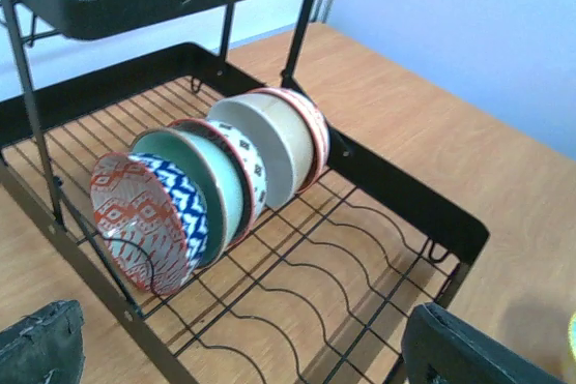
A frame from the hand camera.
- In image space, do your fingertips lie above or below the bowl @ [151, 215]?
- Below.
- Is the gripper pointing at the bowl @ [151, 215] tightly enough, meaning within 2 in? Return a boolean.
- False
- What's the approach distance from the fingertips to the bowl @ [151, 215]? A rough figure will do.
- 23 cm.
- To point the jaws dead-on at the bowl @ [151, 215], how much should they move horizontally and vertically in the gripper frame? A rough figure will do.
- 8 cm to the left, 11 cm down.
